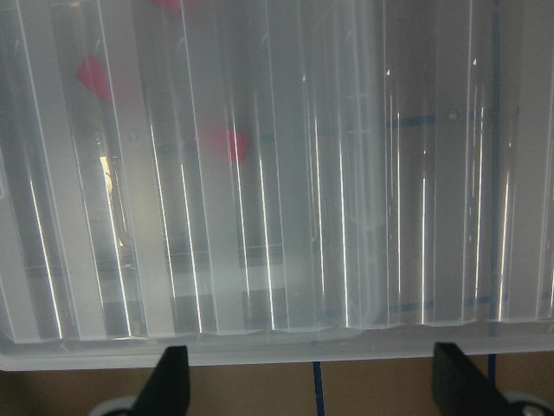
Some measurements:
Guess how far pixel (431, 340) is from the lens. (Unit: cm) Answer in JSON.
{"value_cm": 32.7}
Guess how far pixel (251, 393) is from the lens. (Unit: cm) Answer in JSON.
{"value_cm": 55.9}
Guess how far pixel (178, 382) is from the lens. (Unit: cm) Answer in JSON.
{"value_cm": 13.1}
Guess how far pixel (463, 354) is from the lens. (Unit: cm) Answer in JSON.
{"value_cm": 13.3}
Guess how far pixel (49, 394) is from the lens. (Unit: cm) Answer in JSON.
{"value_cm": 55.6}
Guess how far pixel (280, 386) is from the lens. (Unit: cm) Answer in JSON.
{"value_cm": 55.8}
